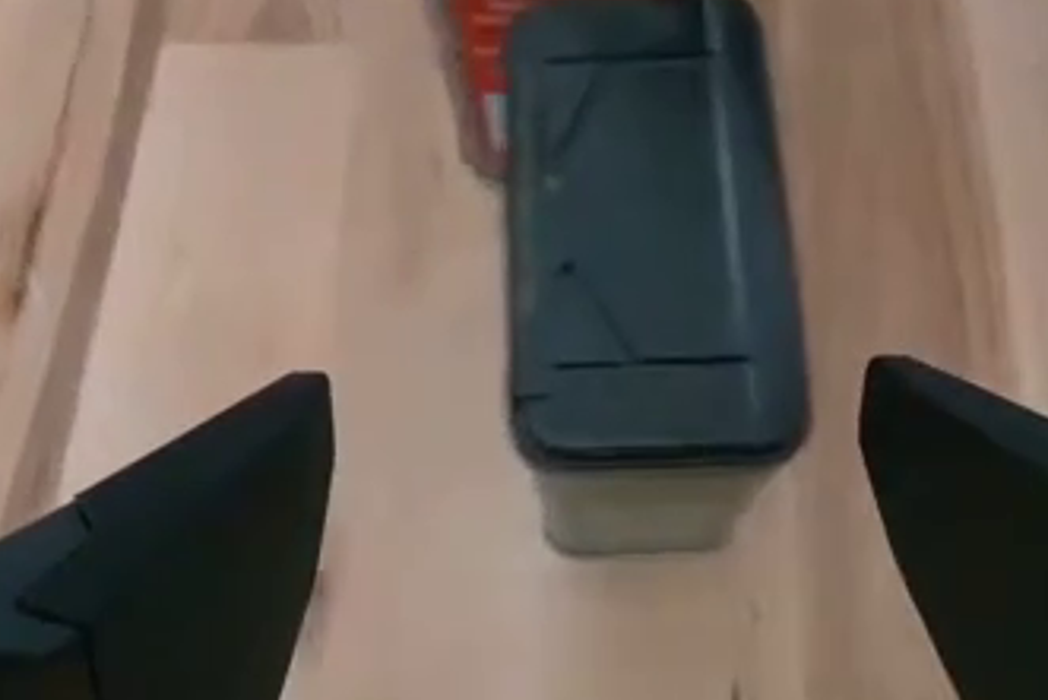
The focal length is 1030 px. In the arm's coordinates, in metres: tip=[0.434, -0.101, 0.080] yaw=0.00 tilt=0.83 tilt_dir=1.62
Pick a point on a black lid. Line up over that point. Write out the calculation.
Black lid: at (650, 273)
Going straight down, the gripper lands at: (603, 417)
Offset right in the picture ≈ 0.005 m
Offset up in the picture ≈ 0.013 m
Picture right, in the arm's axes = (cos(yaw), sin(yaw)) = (cos(0.00), sin(0.00)) = (1.000, 0.000)
Picture up, in the arm's axes = (-sin(yaw), cos(yaw)) = (0.000, 1.000)
Move = offset right * picture right + offset up * picture up = 0.005 * (1.000, 0.000) + 0.013 * (0.000, 1.000) = (0.005, 0.013) m
Goal = tip + move = (0.434, -0.101) + (0.005, 0.013) = (0.439, -0.088) m
Distance to move = sqrt(0.005^2 + 0.013^2) = 0.014 m
Already lined up (within 0.02 m)? 0.014 < 0.02, so yes
